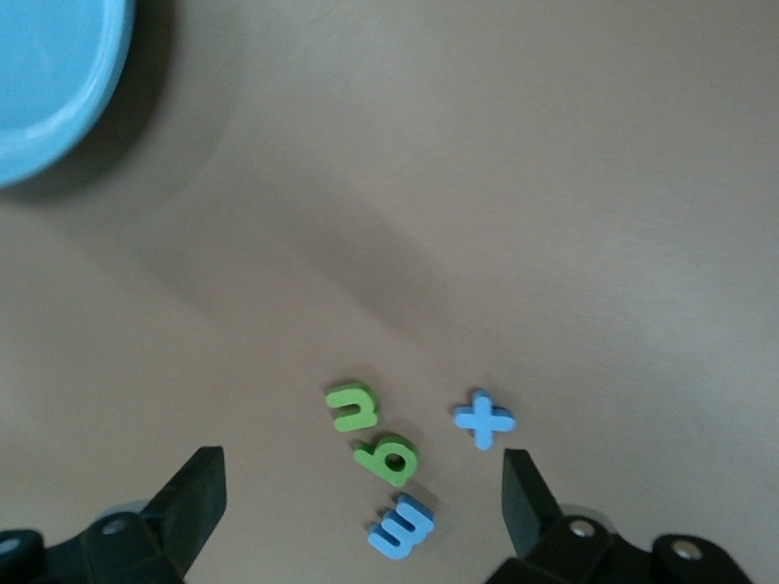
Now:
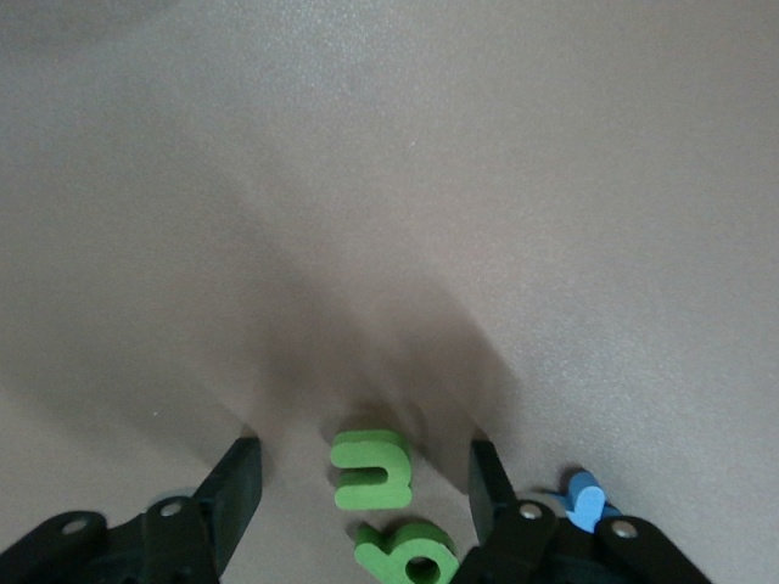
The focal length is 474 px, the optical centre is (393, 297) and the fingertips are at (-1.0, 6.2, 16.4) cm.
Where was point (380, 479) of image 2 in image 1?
[356, 411]
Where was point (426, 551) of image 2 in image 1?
[395, 449]
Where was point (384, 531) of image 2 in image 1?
[371, 443]
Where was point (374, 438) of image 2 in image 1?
[350, 388]
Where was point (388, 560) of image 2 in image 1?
[373, 458]
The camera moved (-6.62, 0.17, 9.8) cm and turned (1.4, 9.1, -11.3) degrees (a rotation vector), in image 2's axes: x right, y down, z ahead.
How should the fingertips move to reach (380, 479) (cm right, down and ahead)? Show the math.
Same point in image 1: (356, 411)
Lens distortion: small
With the camera's turn undone = (356, 411) rotated by (-1.4, -9.1, 11.3) degrees = (255, 409)
Parallax in x = 255 - 380 = -125 px
Pixels from centre = 255 - 393 = -138 px
Depth = (focal length × move right - pixels from centre × move ahead) / parallax = (474 × (-6.62) - (-138) × 9.8) / (-125) = (-3137.88 - (-1352.4)) / (-125) = -1785.48 / (-125) = 14.3 cm
Right of the camera = (x - centre x) × depth / focal length = (380 - 393) × 14.3 / 474 = -0.4 cm
Down from the camera = (y - centre y) × depth / focal length = (479 - 297) × 14.3 / 474 = 5.5 cm
From the fingertips = (right, down, depth) - fingertips = (-0.4, 5.5, 14.3) - (-1.0, 6.2, 16.4) = (0.6, -0.7, -2.1) cm
Between the fingers? yes
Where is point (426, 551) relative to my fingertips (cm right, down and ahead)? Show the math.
Same point in image 1: (395, 449)
Lens distortion: small
With the camera's turn undone = (395, 449) rotated by (-1.4, -9.1, 11.3) degrees = (287, 454)
Parallax in x = 287 - 426 = -139 px
Pixels from centre = 287 - 393 = -106 px
Depth = (focal length × move right - pixels from centre × move ahead) / parallax = (474 × (-6.62) - (-106) × 9.8) / (-139) = (-3137.88 - (-1038.8)) / (-139) = -2099.08 / (-139) = 15.1 cm
Right of the camera = (x - centre x) × depth / focal length = (426 - 393) × 15.1 / 474 = 1.1 cm
Down from the camera = (y - centre y) × depth / focal length = (551 - 297) × 15.1 / 474 = 8.1 cm
From the fingertips = (right, down, depth) - fingertips = (1.1, 8.1, 15.1) - (-1.0, 6.2, 16.4) = (2.1, 1.9, -1.3) cm
Between the fingers? no
